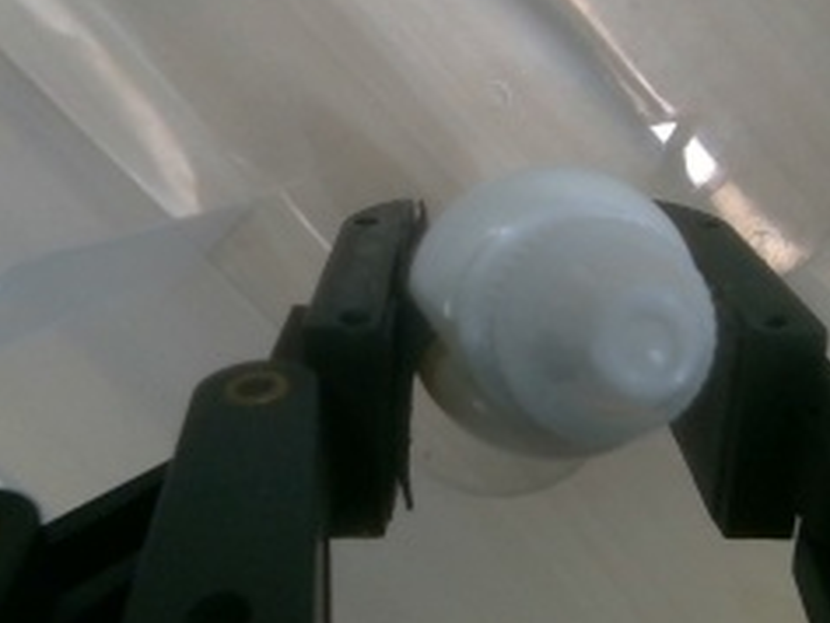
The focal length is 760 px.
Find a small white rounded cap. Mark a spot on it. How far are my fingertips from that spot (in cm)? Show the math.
Where the fingertips would meet: pixel (517, 268), depth ≈ 11.2 cm
Small white rounded cap: pixel (558, 288), depth ≈ 6.8 cm
Ahead = object depth − fingertip depth = 6.8 − 11.2 = -4.4 cm
Right of the fingertips ≈ 0.0 cm
Down from the fingertips ≈ -0.1 cm
Distance = √(ahead² + right² + down²) = √((-4.4)² + 0.0² + (-0.1)²) = 4.4 cm
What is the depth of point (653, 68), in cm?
16.1
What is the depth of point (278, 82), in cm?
16.0
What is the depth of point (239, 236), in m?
0.163
